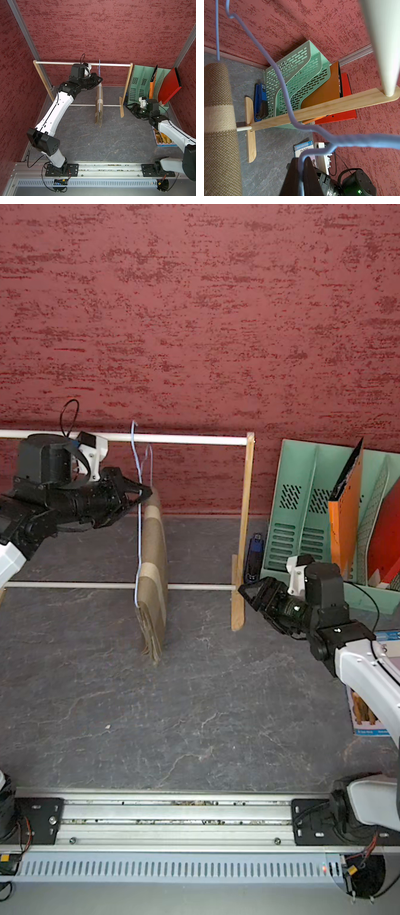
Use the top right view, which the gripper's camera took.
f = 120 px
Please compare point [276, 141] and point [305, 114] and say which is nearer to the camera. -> Point [305, 114].
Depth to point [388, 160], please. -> About 59.4 cm.
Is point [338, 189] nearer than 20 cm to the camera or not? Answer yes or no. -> No.
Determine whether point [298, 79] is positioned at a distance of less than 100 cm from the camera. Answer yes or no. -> Yes.
